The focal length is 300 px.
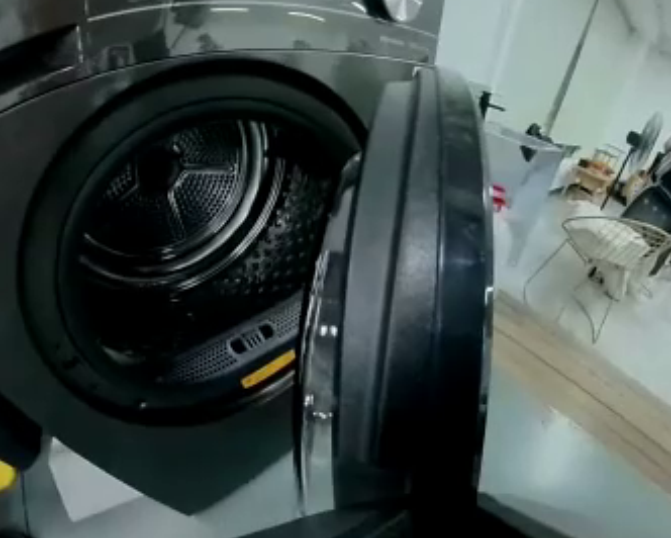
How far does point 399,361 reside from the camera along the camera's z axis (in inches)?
3.11

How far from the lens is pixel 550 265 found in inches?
72.41

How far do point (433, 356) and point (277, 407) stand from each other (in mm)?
548

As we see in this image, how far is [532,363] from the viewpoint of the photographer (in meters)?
0.911

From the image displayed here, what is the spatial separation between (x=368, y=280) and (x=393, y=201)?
0.99 inches

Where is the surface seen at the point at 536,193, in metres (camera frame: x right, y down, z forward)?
(1.009, -0.460, 1.404)

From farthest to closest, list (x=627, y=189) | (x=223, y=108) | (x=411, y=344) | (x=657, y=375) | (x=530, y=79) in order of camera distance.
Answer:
(x=627, y=189), (x=530, y=79), (x=657, y=375), (x=223, y=108), (x=411, y=344)

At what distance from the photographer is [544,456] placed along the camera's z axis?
20.80 inches

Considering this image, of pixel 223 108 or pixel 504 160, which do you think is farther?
pixel 504 160

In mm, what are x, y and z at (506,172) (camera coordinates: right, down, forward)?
(740, -483, 1276)

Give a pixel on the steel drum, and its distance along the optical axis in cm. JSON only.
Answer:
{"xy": [201, 245], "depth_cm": 75.6}

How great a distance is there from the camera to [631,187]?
2.703 meters

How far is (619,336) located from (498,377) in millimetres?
1284

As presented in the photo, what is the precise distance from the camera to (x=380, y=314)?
84mm

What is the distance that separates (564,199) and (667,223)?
2.370 meters

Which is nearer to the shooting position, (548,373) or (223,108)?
(223,108)

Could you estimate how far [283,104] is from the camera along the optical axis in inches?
12.15

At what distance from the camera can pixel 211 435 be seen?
1.544ft
